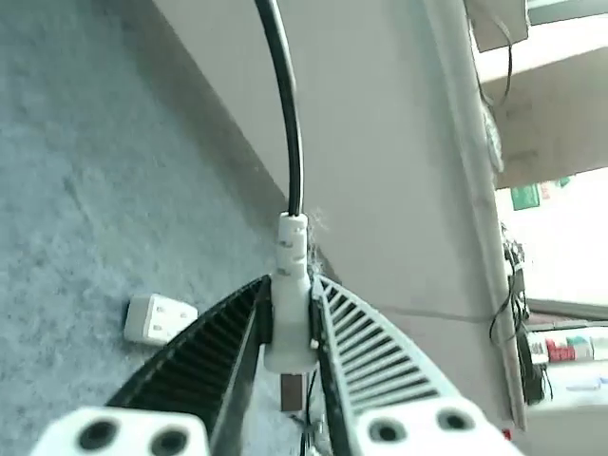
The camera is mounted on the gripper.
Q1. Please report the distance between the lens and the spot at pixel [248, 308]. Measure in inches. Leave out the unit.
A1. 4.7

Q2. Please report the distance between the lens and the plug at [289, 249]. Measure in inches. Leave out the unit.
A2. 5.0

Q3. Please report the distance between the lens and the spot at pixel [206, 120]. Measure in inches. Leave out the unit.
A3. 17.9

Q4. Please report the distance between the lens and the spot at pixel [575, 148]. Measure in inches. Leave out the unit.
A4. 22.8

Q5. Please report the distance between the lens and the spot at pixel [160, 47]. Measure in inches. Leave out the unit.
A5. 15.9

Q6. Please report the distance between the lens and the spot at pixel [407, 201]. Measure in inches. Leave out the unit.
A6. 23.5

